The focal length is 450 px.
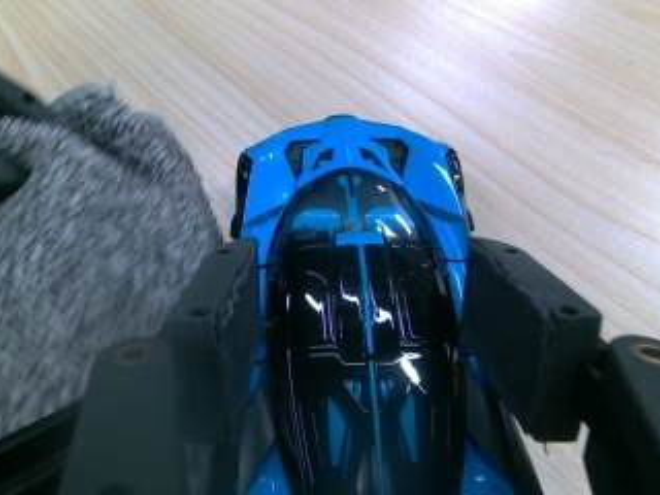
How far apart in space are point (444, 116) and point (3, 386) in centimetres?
16.5

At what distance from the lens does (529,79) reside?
190 millimetres

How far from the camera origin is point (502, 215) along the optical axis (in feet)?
0.51

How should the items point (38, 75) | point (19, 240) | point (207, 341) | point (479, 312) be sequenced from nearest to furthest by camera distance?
point (207, 341), point (479, 312), point (19, 240), point (38, 75)

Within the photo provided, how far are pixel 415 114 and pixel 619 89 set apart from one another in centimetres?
8.8

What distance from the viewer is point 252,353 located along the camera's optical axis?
0.09 meters

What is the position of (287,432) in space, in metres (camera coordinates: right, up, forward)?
(-0.008, -0.037, 0.090)

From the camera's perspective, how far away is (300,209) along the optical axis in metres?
0.12

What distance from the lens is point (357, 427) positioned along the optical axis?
88 mm

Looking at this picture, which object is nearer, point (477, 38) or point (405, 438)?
point (405, 438)

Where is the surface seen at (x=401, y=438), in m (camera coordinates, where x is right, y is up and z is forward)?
(0.014, -0.037, 0.088)

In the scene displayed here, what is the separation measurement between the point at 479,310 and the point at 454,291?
0.055 ft

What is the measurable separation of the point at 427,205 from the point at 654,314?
0.08 meters

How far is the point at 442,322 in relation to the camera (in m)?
0.09

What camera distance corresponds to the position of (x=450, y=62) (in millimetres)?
195

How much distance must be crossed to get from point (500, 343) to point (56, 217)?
0.11 m

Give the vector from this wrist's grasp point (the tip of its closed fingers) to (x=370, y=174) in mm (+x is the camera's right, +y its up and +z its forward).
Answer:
(5, 28, 20)

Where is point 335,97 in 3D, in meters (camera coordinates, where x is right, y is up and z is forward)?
(0.002, 0.061, 0.182)

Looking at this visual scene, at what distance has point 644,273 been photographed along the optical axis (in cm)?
14.3

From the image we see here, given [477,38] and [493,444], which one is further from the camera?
[477,38]

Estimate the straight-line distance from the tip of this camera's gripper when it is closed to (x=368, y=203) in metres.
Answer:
0.02

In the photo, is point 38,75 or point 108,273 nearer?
point 108,273

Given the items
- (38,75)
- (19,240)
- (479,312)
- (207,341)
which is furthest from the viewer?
(38,75)

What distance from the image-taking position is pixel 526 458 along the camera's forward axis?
0.09 meters

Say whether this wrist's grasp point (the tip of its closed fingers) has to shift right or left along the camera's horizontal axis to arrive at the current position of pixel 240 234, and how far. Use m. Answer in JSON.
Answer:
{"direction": "left", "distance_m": 0.032}

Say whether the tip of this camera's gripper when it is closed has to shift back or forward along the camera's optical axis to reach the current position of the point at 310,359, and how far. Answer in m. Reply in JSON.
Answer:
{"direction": "back", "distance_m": 0.018}

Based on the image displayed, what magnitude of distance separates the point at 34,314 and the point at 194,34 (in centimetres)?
15.1
